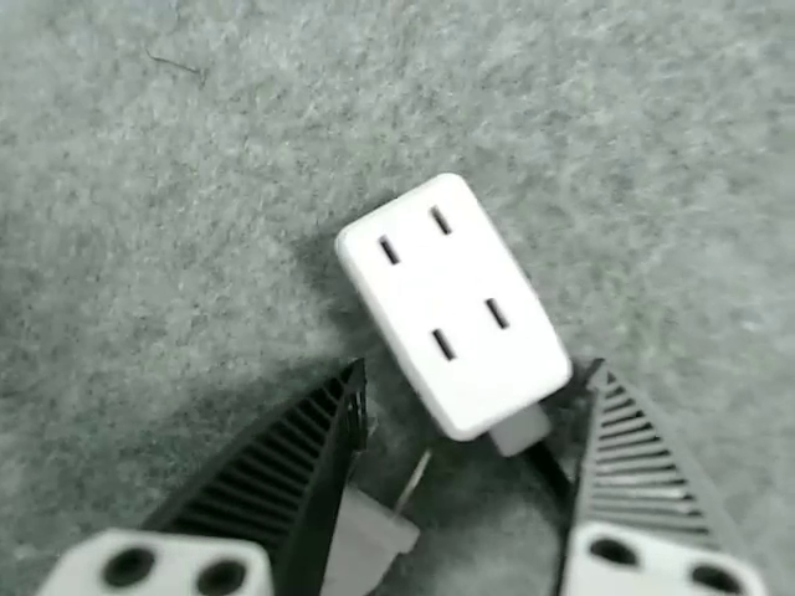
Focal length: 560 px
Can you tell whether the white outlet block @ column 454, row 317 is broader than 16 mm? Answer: Yes
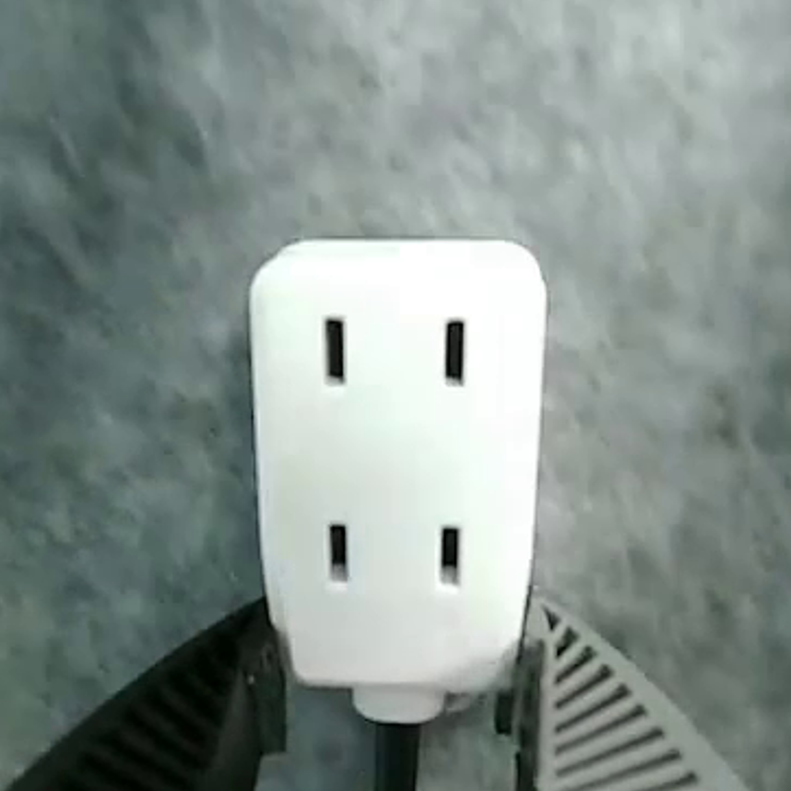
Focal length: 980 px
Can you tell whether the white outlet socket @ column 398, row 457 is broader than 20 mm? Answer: Yes
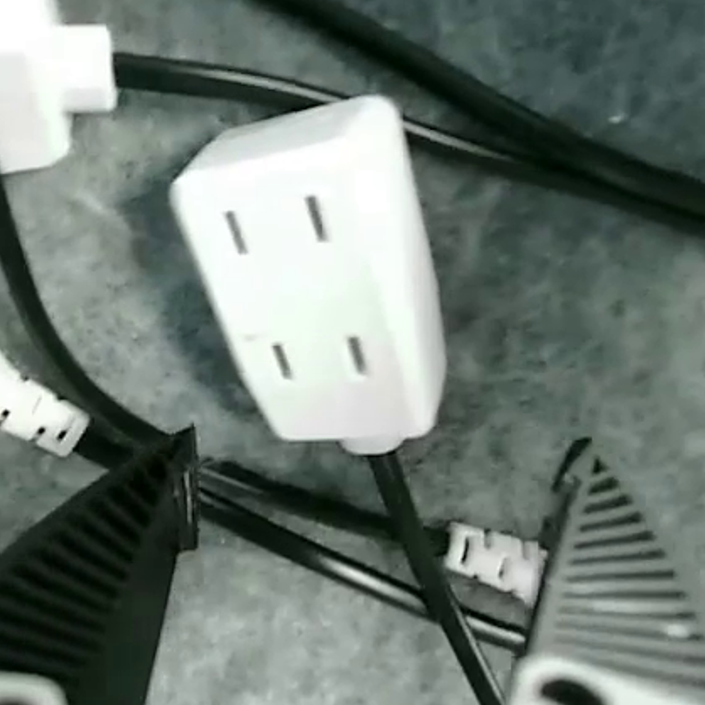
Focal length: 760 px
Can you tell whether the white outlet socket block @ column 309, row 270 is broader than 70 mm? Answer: No
